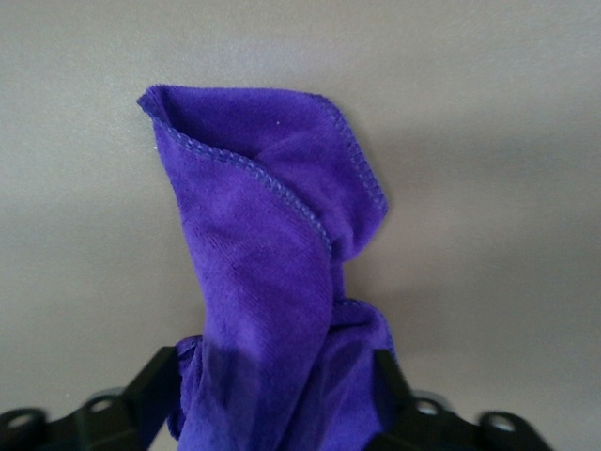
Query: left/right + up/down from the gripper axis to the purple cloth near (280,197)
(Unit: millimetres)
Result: Right by 2 millimeters, up by 73 millimeters
